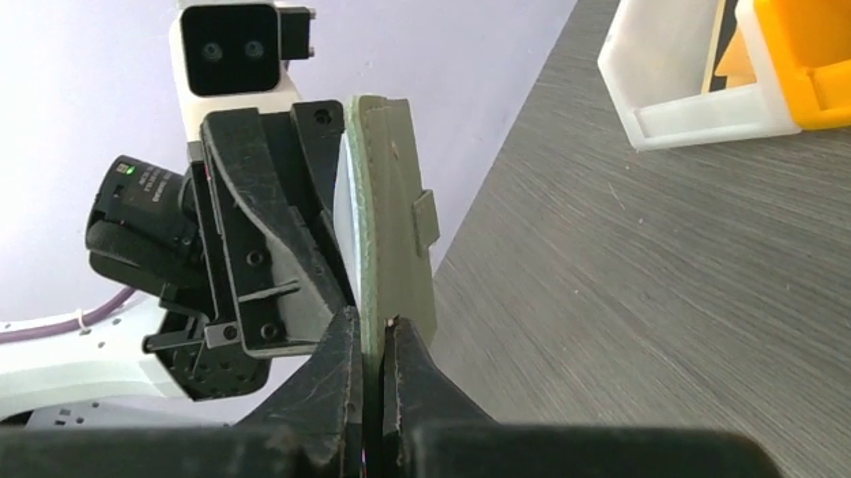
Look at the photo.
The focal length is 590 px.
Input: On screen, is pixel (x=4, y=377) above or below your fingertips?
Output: Below.
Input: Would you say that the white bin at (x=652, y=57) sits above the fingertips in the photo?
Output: Yes.
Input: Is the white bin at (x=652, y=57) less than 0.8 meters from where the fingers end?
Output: Yes.
